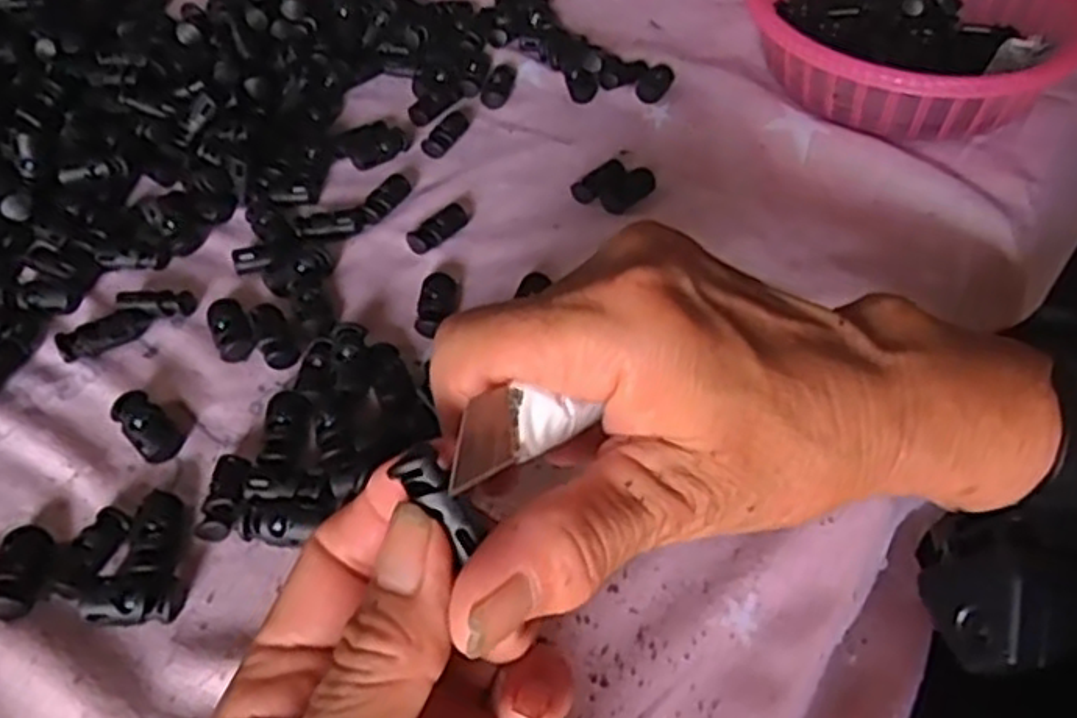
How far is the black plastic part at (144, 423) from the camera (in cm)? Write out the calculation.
Edge pixels: (122, 394), (175, 458)
Physical size ~ 2.9 cm
Apparent size = sqrt((175 - 122)**2 + (458 - 394)**2) = 83 px
Focal length ~ 890 px
Distance from the camera = focal length * physical size / apparent size = 890 * 2.9 / 83 = 31.1 cm
